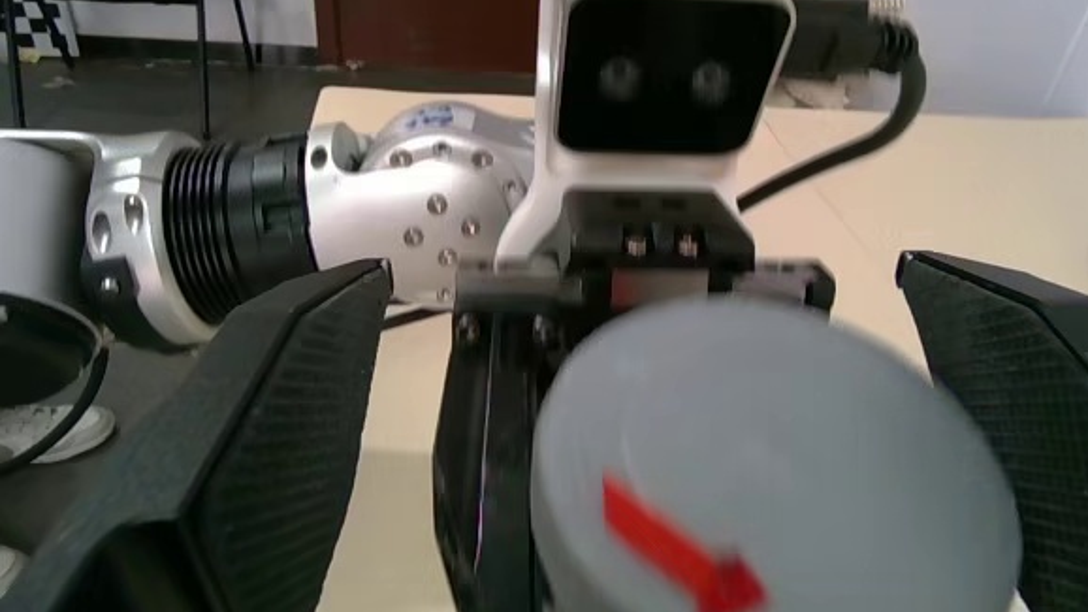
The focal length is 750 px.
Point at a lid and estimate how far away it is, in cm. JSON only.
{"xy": [772, 526], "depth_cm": 6.8}
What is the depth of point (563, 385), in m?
0.081
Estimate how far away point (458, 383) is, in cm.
12.6
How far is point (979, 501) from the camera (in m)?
0.076
